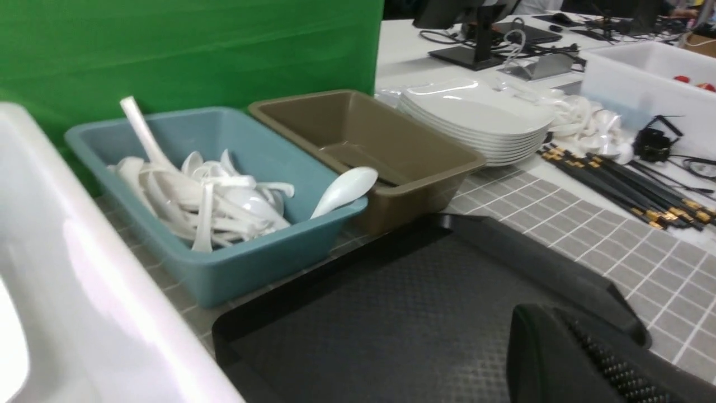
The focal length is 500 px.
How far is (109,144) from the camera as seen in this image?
1.995 ft

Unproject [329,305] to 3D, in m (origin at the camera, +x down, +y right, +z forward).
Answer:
(0.102, -0.032, 0.529)

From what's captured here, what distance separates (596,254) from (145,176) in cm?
59.1

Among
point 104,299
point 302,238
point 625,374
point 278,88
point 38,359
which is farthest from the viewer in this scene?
point 278,88

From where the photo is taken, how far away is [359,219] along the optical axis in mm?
652

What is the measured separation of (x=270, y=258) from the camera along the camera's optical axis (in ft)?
1.64

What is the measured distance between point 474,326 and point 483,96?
2.005ft

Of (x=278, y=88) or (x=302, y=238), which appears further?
(x=278, y=88)

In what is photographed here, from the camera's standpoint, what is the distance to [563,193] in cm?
85.0

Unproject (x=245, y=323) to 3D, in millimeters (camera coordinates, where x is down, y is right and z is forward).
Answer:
(112, -111, 491)

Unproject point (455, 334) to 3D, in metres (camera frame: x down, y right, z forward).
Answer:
(0.130, 0.097, 0.520)

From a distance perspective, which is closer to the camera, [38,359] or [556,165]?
[38,359]

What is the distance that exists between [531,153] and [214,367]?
735 millimetres

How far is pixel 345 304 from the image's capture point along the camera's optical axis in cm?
53.4

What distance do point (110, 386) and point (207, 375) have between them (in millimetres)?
149

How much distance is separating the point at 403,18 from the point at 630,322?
1.45m

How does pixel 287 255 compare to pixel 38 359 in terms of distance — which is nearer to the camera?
pixel 38 359

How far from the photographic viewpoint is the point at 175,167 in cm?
68.1

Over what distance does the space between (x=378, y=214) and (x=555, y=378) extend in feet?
1.75

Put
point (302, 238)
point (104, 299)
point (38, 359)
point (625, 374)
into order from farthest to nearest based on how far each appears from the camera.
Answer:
point (302, 238) → point (38, 359) → point (104, 299) → point (625, 374)

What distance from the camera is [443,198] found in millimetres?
702

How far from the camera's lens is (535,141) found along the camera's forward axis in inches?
33.73

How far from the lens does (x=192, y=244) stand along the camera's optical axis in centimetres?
55.3
